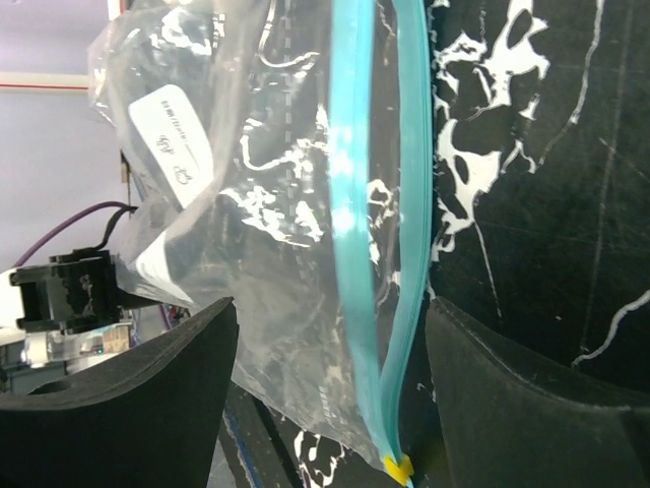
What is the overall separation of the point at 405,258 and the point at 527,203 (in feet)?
0.168

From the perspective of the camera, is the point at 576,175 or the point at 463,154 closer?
the point at 576,175

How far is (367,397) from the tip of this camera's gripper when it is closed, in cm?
4.8

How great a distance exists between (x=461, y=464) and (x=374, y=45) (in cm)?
14.7

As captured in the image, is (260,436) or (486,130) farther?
(260,436)

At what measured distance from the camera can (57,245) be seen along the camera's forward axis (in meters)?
0.779

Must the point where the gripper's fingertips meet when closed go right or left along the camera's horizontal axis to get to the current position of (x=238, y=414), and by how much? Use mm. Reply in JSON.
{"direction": "left", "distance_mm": 81}

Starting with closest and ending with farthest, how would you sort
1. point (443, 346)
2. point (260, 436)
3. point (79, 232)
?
point (443, 346) → point (260, 436) → point (79, 232)

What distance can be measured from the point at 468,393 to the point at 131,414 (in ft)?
0.231

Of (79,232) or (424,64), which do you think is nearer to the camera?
(424,64)

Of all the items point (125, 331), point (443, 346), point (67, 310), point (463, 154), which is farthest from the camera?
point (125, 331)

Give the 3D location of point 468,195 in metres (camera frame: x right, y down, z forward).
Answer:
(0.047, -0.016, 0.143)

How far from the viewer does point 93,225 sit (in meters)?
0.788

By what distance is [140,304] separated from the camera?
0.494m

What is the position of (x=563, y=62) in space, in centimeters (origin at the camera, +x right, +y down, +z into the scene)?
(6.1, -4.7, 11.1)

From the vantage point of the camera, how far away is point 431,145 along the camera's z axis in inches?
6.03

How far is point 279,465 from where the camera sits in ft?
1.083

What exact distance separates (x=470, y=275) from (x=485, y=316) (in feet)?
0.047

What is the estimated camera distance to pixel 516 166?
0.126 m

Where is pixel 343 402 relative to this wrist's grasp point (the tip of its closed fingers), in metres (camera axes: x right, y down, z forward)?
(0.008, 0.058, 0.068)

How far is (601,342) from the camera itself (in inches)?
4.37

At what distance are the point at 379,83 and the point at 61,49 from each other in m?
0.618

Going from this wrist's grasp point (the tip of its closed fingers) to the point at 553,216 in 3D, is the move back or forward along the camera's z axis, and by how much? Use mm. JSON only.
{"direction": "back", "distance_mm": 30}

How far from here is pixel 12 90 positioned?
0.529 meters

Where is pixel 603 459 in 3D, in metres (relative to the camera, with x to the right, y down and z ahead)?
(0.034, 0.026, 0.051)

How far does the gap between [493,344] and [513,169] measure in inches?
2.20

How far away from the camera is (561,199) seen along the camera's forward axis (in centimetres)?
11.6
